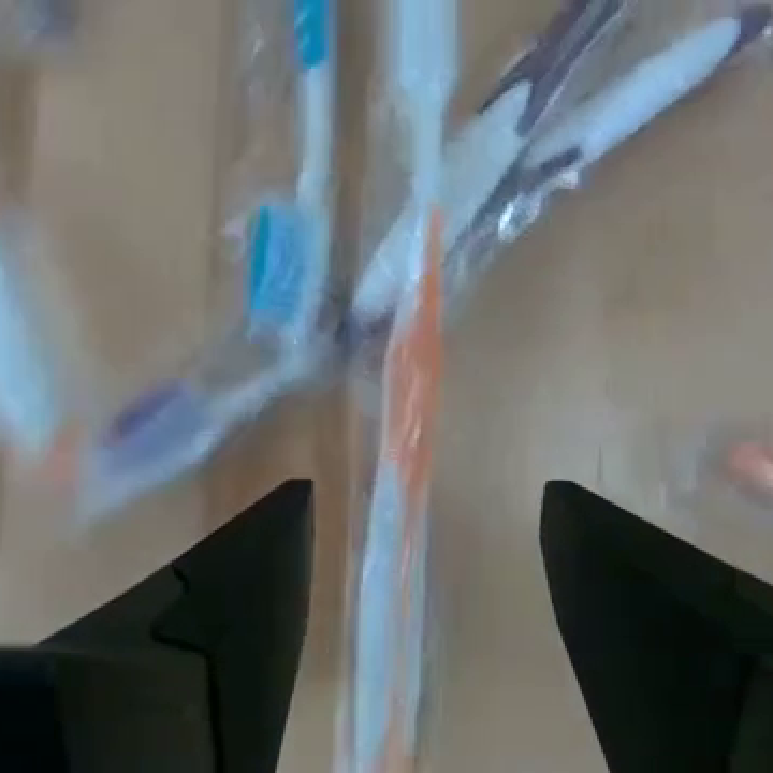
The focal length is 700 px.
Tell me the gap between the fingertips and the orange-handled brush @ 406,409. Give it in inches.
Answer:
1.7 in, roughly.
